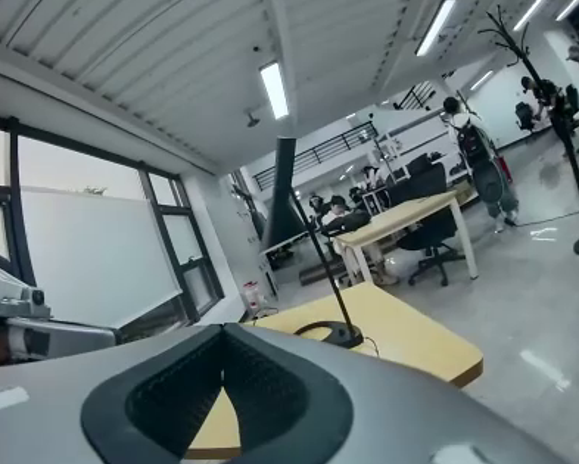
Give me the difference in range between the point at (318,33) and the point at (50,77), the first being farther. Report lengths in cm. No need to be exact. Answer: 134 cm
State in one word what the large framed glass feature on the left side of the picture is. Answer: Window
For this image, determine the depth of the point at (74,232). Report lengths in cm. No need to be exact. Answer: 126 cm
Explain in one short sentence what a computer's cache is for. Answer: A cache keeps frequently used data close at hand so it can be accessed faster.
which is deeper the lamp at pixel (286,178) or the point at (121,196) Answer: the point at (121,196)
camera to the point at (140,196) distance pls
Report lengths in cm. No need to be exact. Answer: 234 cm
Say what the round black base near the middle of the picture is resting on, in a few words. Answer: a light wooden tabletop
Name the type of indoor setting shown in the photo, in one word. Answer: Office
